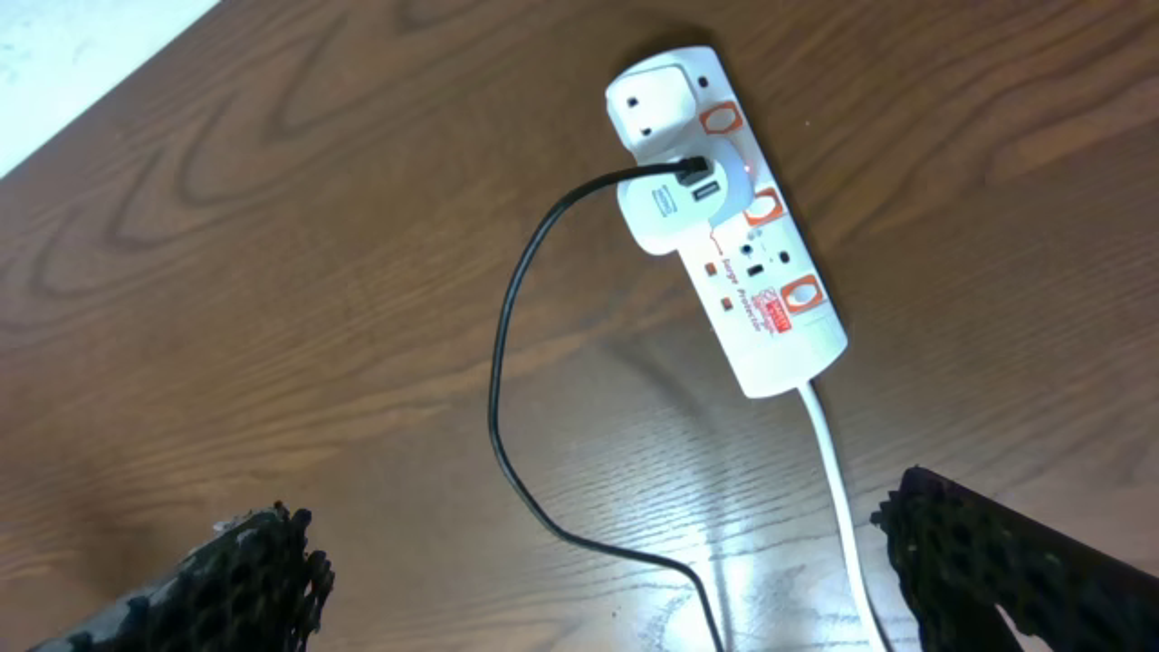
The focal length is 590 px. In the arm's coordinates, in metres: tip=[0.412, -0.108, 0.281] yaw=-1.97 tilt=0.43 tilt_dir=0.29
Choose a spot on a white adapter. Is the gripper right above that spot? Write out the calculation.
White adapter: at (674, 105)
Going straight down, the gripper lands at: (706, 336)
Error right in the image ≈ -0.020 m
Error up in the image ≈ 0.134 m
Image right, in the arm's axes = (cos(yaw), sin(yaw)) = (cos(-1.97), sin(-1.97)) = (-0.389, -0.921)
Image up, in the arm's axes = (-sin(yaw), cos(yaw)) = (0.921, -0.389)
Move = error right × image right + error up × image up = -0.020 × (-0.389, -0.921) + 0.134 × (0.921, -0.389) = (0.131, -0.034) m
Goal = tip + move = (0.412, -0.108) + (0.131, -0.034) = (0.543, -0.142) m
Distance to move = √(0.131² + (-0.034)²) = 0.135 m
Lined up (within 0.02 m)? 0.135 ≥ 0.02, so no
